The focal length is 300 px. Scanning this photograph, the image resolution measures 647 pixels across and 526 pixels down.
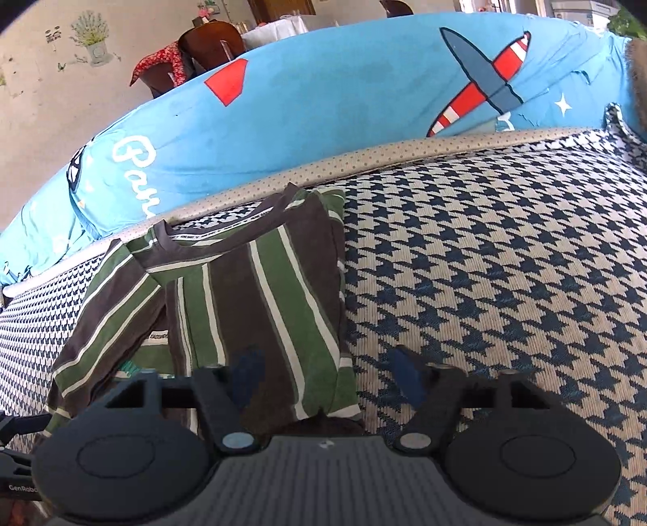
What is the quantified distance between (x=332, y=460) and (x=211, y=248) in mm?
263

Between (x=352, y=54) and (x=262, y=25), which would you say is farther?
(x=262, y=25)

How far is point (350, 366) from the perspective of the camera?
0.522 ft

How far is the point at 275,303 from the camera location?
0.21 meters

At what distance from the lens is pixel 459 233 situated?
205mm

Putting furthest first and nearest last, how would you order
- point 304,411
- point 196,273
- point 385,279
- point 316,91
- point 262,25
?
point 262,25
point 316,91
point 196,273
point 385,279
point 304,411

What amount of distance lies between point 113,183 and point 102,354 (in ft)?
0.93

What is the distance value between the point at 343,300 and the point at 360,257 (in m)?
0.04

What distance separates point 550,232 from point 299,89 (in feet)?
0.96

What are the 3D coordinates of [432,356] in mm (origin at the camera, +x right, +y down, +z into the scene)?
(58, 41, 154)

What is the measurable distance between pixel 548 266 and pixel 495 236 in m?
0.05

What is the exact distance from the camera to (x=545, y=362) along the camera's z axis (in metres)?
0.12

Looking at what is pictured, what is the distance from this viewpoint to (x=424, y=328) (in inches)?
6.57

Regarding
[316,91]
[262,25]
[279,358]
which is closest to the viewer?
[279,358]

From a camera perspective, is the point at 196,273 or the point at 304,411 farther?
the point at 196,273

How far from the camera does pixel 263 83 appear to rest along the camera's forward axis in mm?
294

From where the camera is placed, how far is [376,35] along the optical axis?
254 millimetres

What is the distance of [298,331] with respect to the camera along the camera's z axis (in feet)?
0.61

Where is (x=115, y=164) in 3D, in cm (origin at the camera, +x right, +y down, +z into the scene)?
(-32.2, -17.9, 35.1)

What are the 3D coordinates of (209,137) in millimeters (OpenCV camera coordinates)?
(-148, -182, 330)

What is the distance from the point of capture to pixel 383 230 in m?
0.23

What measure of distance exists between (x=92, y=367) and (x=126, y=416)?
0.26 m
